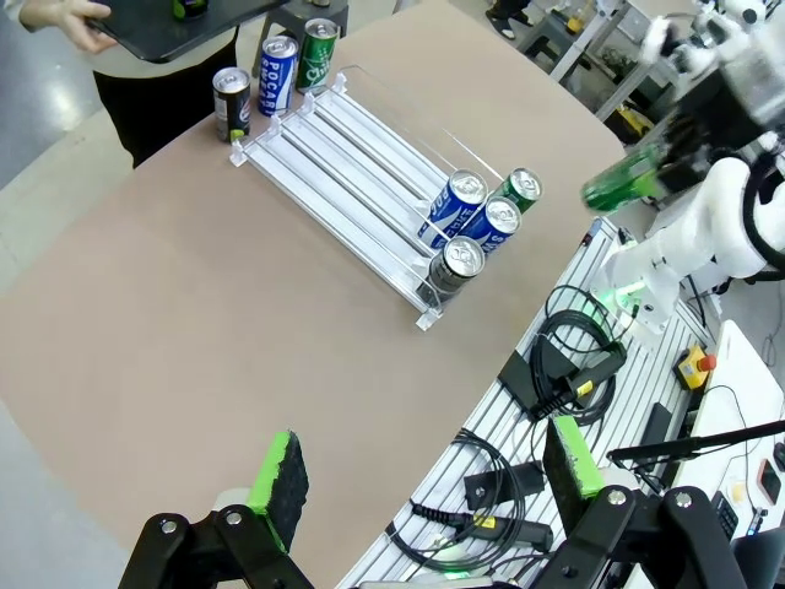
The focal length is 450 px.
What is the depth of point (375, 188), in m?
0.657
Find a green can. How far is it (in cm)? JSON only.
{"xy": [323, 31], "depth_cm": 57.8}
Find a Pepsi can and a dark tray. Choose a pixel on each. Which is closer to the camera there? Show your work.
Pepsi can: pixel (464, 193), depth ~ 52.9 cm
Dark tray: pixel (142, 25), depth ~ 45.1 cm
Comparison: 45.1 < 52.9
Closer: dark tray
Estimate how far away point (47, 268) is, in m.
0.482
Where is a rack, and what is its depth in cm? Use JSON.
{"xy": [347, 162], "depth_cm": 65.8}
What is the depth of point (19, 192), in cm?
128.9
